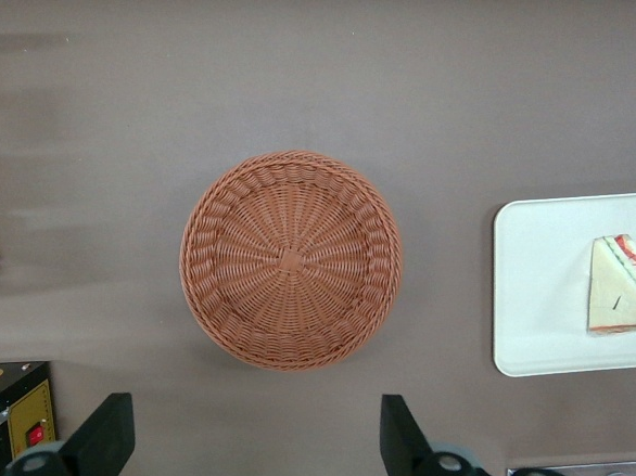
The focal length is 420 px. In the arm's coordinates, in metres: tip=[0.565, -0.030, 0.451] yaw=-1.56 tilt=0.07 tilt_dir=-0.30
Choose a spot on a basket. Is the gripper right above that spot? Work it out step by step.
Basket: pixel (291, 261)
Spot straight below the gripper: (275, 270)
Error right in the picture ~ 0.023 m
Error up in the picture ~ 0.013 m
Picture right, in the arm's axes = (cos(yaw), sin(yaw)) = (cos(-1.56), sin(-1.56)) = (0.011, -1.000)
Picture up, in the arm's axes = (-sin(yaw), cos(yaw)) = (1.000, 0.011)
Move = error right * picture right + error up * picture up = 0.023 * (0.011, -1.000) + 0.013 * (1.000, 0.011) = (0.013, -0.023) m
Target = tip + move = (0.565, -0.030) + (0.013, -0.023) = (0.578, -0.053) m
Length of the move = sqrt(0.013**2 + (-0.023)**2) = 0.026 m
Lined up (within 0.02 m)? 0.026 >= 0.02, so no
